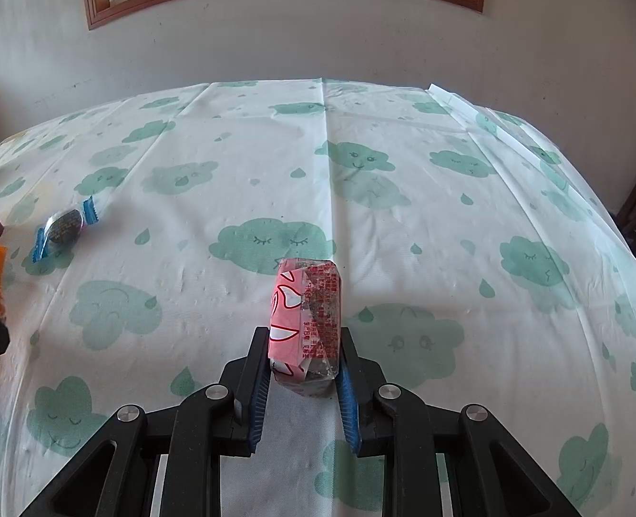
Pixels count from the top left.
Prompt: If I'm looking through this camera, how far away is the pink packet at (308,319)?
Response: 10.3 cm

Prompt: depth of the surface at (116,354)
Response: 11.7 cm

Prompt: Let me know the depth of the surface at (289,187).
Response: 20.6 cm

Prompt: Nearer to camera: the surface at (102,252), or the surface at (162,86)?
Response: the surface at (102,252)

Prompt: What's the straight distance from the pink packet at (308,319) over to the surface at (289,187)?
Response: 12.7 cm

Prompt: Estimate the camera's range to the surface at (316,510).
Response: 8.2 cm

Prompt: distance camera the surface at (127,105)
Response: 36.5 cm

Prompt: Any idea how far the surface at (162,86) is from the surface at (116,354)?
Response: 122.6 cm

